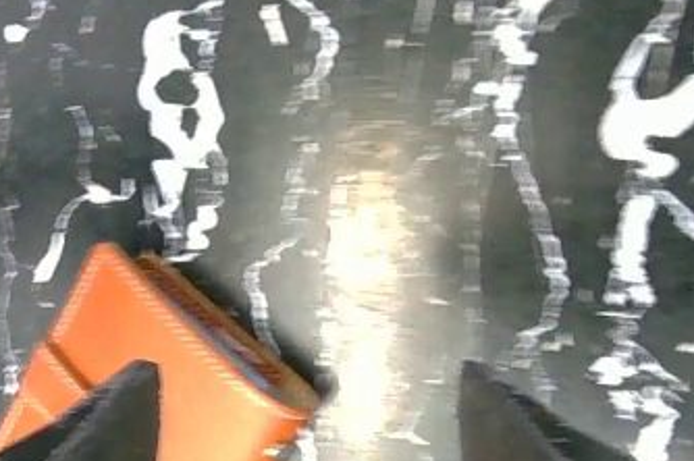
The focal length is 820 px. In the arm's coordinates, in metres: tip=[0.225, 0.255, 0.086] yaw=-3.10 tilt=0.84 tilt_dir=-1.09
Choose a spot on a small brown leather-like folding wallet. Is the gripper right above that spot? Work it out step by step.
Small brown leather-like folding wallet: pixel (233, 403)
Where the gripper would land: (437, 320)
Offset right in the image: about -0.052 m
Offset up in the image: about -0.024 m
Image right, in the arm's axes = (cos(yaw), sin(yaw)) = (cos(-3.10), sin(-3.10)) = (-0.999, -0.042)
Image up, in the arm's axes = (-sin(yaw), cos(yaw)) = (0.042, -0.999)
Move = offset right * image right + offset up * image up = -0.052 * (-0.999, -0.042) + (-0.024) * (0.042, -0.999) = (0.051, 0.026) m
New position = tip + move = (0.225, 0.255) + (0.051, 0.026) = (0.276, 0.281) m
Length of the move = sqrt(0.051^2 + 0.026^2) = 0.057 m
Lined up (within 0.02 m)? 0.057 >= 0.02, so no
